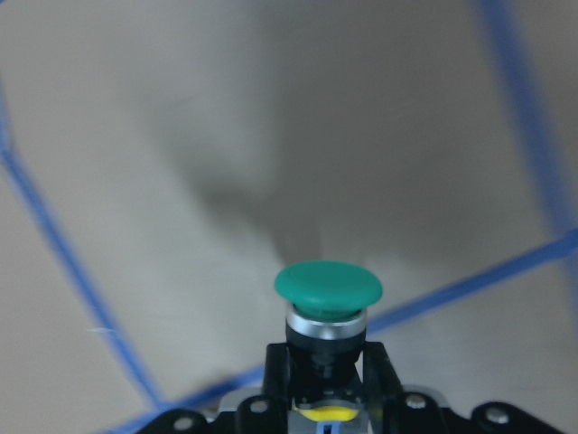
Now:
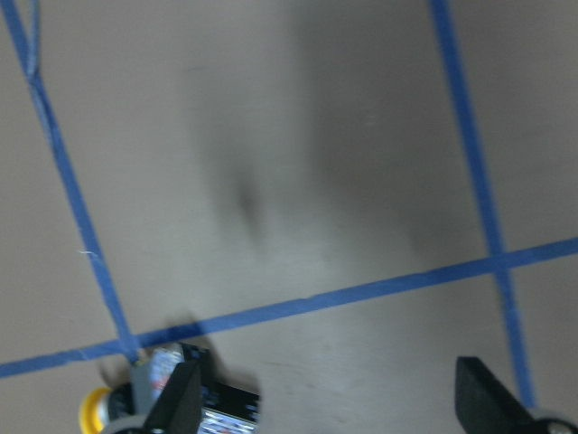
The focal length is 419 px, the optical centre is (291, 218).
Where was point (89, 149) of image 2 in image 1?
[77, 224]
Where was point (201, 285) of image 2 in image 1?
[222, 342]
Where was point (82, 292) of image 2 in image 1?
[103, 369]
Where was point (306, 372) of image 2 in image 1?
hidden
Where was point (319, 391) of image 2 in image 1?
hidden
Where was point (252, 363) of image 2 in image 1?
hidden
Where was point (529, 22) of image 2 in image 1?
out of view
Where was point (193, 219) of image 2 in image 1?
[199, 276]
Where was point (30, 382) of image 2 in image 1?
out of view
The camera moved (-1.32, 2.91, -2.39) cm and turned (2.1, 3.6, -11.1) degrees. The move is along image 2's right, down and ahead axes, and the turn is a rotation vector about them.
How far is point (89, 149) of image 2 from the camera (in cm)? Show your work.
In image 1: (77, 224)
Lens distortion: small
Without the rotation = (77, 224) rotated by (-2.1, -3.6, 11.1) degrees = (44, 194)
Parallax in x = 44 - 89 = -45 px
Pixels from centre = 44 - 291 = -247 px
Depth = (focal length * move right - pixels from centre * move ahead) / parallax = (419 * (-1.32) - (-247) * (-2.39)) / (-45) = (-553.08 - 590.33) / (-45) = -1143.41 / (-45) = 25.4 cm
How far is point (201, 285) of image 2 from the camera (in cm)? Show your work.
In image 1: (222, 342)
Lens distortion: small
Without the rotation = (222, 342) rotated by (-2.1, -3.6, 11.1) degrees = (169, 342)
Parallax in y = 342 - 285 = 57 px
Pixels from centre = 342 - 218 = 124 px
Depth = (focal length * move down - pixels from centre * move ahead) / parallax = (419 * 2.91 - 124 * (-2.39)) / 57 = (1219.29 - (-296.36)) / 57 = 1515.65 / 57 = 26.6 cm
